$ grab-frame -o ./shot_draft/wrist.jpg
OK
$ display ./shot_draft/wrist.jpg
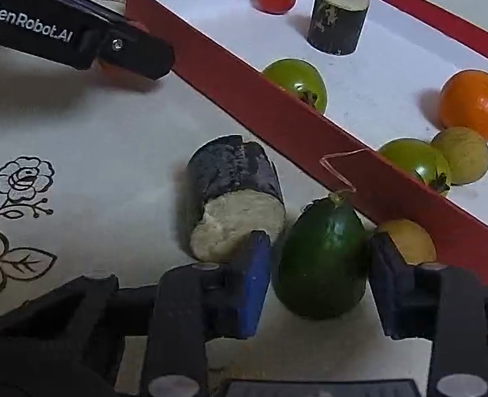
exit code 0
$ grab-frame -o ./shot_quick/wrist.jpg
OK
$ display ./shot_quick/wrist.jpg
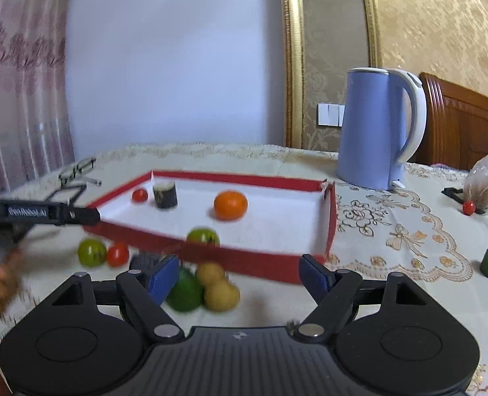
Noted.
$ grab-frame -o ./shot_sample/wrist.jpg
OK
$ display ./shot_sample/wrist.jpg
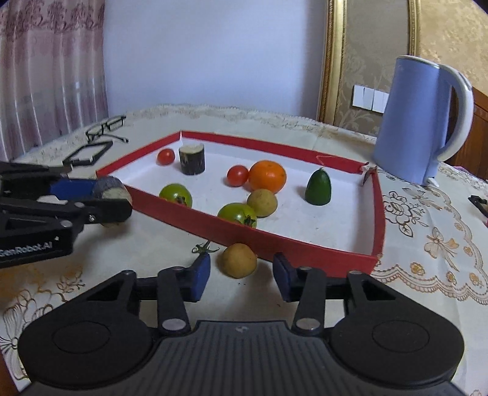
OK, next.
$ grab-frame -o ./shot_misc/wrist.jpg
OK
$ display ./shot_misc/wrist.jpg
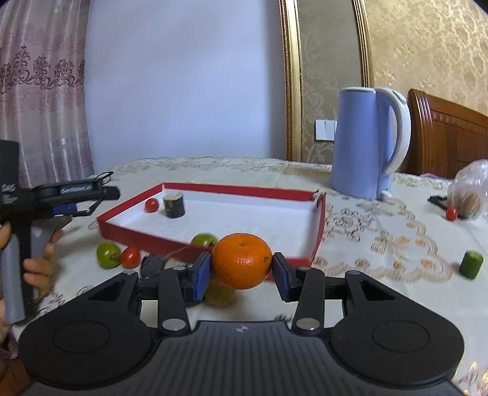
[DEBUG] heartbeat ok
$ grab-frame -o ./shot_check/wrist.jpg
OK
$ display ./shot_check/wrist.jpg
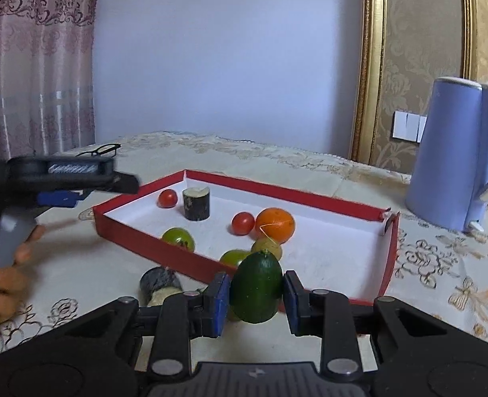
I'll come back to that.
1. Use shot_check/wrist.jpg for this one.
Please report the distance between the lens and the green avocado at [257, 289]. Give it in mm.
130
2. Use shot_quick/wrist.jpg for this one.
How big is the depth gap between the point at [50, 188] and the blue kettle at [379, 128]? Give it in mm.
95
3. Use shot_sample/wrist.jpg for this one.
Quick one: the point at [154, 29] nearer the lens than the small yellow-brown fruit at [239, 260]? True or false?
false
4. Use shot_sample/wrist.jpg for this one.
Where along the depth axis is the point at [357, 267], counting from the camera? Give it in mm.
143
